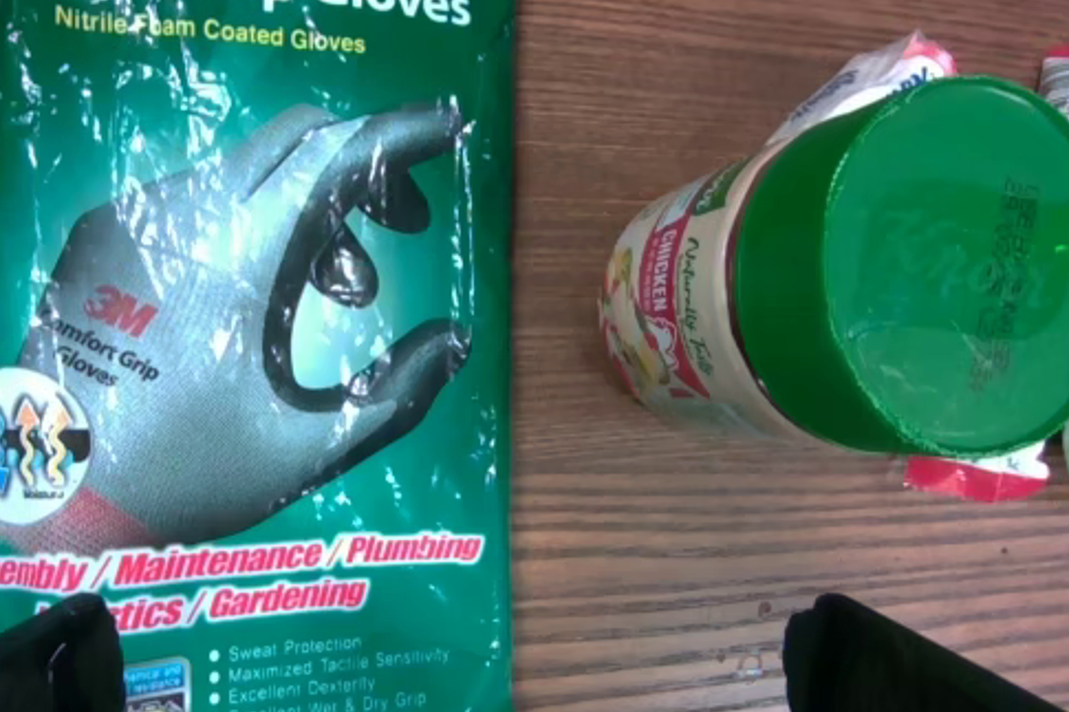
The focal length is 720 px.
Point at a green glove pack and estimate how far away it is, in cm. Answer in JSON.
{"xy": [206, 153], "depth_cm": 15.5}
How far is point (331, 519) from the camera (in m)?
0.163
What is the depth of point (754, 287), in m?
0.127
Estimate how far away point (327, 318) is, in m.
0.162
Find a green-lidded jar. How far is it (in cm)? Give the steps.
Location: (862, 300)
Edges: (862, 109), (862, 450)
Apparent size = 450 − 109 = 341 px
Real size ≈ 5.9 cm
Distance from the camera = focal length × real size / apparent size = 720 × 5.9 / 341 = 12.5 cm
